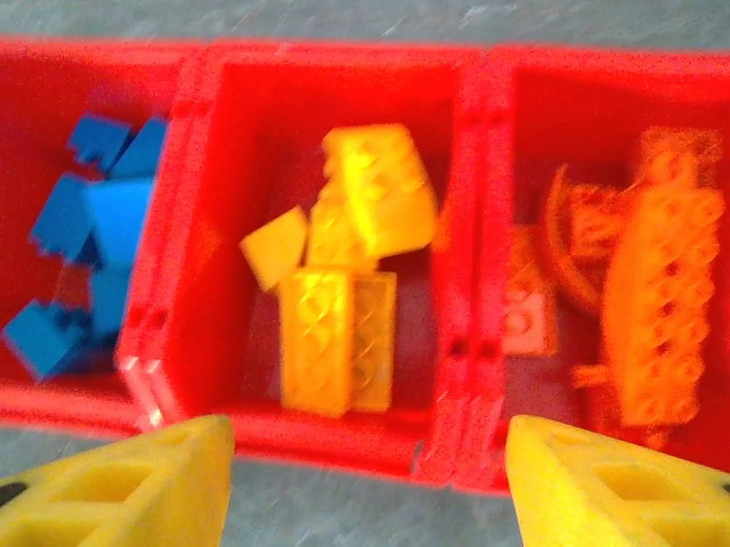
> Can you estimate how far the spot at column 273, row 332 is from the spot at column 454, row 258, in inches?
approx. 4.7 in
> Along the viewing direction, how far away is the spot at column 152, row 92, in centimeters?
approx. 22.0 cm
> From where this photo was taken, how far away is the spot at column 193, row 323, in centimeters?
approx. 18.3 cm
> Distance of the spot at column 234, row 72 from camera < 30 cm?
yep
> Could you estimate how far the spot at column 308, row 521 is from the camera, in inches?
approx. 8.6 in
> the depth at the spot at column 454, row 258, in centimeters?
approx. 16.1 cm
